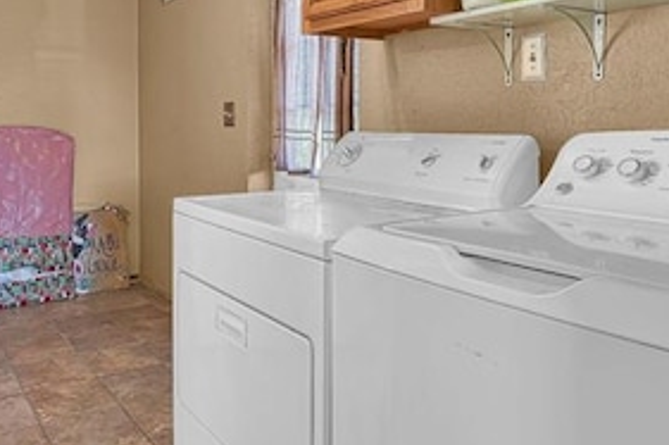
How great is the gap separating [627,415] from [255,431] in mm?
873

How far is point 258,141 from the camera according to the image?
3013 millimetres

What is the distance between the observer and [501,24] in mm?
1757

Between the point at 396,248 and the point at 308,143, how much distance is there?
1884mm

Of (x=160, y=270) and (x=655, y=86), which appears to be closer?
(x=655, y=86)

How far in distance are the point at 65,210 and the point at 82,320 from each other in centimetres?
76

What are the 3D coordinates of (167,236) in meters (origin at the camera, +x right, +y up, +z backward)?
(-0.99, -0.07, -3.76)

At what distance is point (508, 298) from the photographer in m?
0.87

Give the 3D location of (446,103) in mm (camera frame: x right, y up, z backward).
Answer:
(327, 368, -1990)

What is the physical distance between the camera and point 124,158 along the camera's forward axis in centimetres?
422

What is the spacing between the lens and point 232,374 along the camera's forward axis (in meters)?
1.53

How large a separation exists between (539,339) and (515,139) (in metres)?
0.86

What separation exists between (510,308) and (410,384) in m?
0.24

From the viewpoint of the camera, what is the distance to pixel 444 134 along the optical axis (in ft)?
6.11

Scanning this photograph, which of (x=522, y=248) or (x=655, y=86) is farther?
(x=655, y=86)

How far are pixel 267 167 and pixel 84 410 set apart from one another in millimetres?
1282

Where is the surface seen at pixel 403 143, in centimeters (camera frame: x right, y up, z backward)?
(18, 23, -186)

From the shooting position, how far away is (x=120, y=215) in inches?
161

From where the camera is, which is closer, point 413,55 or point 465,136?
point 465,136

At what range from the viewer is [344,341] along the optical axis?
3.84 feet

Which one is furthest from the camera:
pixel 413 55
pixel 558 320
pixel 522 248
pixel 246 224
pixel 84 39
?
pixel 84 39

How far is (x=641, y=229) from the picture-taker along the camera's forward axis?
117 cm

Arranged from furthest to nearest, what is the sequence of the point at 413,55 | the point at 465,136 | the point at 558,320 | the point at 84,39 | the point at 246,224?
the point at 84,39, the point at 413,55, the point at 465,136, the point at 246,224, the point at 558,320
